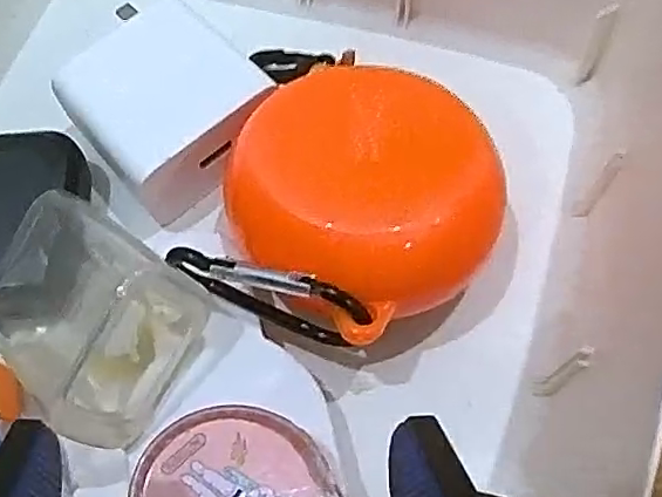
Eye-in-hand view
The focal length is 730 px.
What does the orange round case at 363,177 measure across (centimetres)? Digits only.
7.4
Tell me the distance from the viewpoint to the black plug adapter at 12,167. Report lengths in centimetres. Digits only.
22.5
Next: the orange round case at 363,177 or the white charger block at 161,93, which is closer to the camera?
orange round case
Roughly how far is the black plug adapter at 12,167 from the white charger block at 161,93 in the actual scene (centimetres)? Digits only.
5.4
